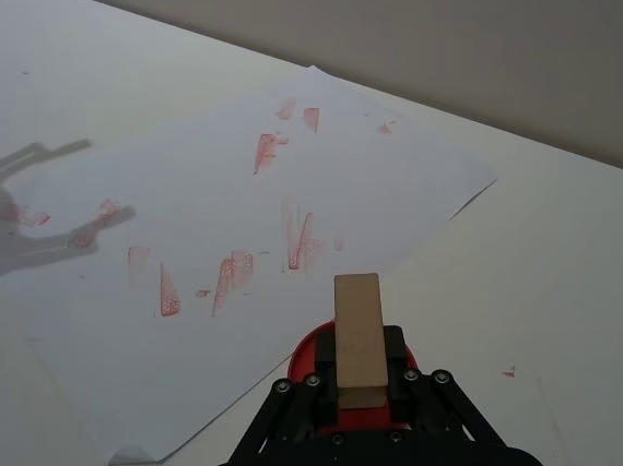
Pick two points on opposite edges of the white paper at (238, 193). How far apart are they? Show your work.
Real size ≈ 30.7 cm
Opposite edges: (41, 358), (358, 94)
Size in pixels = √((358 - 41)² + (358 - 94)²) = 413 px
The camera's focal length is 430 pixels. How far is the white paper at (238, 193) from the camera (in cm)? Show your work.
Depth = focal length · real size / size in pixels = 430 · 30.7 / 413 = 32.0 cm
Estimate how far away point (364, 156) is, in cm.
33.6
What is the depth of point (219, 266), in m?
0.259
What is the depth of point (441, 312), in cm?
25.5
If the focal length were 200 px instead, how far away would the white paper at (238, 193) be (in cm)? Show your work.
Depth = focal length · real size / size in pixels = 200 · 30.7 / 413 = 14.9 cm
